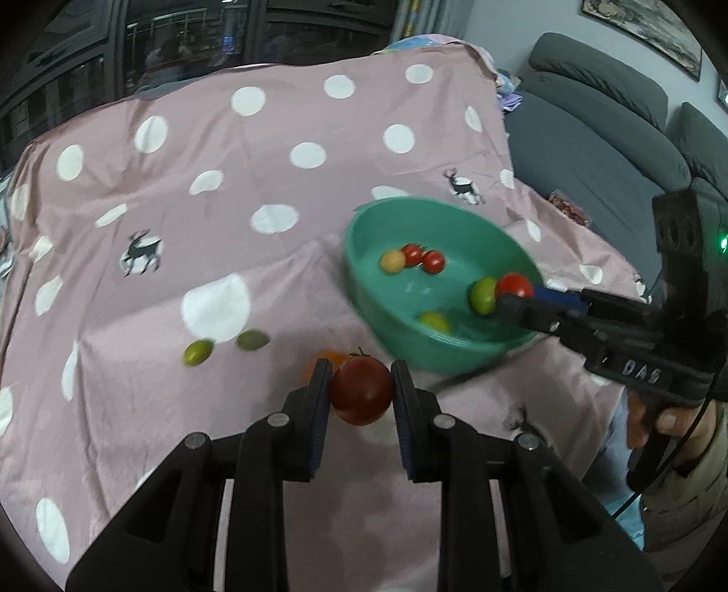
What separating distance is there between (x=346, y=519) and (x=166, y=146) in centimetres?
60.3

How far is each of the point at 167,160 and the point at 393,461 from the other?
578mm

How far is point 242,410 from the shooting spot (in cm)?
19.9

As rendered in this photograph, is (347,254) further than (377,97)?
No

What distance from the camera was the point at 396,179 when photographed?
510 millimetres

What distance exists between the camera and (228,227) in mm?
345

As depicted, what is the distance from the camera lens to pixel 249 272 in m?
0.257

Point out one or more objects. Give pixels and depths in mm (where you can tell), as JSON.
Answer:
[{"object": "grey sofa", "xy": [605, 136]}, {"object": "green bowl", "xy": [364, 291], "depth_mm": 204}, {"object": "dark red tomato", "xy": [361, 395], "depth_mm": 103}]

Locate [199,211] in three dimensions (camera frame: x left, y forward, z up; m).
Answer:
(0.253, 0.360, 0.131)

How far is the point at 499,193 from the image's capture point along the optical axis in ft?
1.879

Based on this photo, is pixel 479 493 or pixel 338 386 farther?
pixel 338 386

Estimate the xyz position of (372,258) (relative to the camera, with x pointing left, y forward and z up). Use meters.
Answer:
(-0.009, 0.321, 0.045)

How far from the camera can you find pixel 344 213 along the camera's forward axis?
404 millimetres

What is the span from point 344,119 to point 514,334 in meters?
0.523

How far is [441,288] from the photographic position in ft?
1.076

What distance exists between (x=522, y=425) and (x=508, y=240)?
0.674ft

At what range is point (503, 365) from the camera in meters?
0.227

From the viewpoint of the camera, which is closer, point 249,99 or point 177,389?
point 177,389
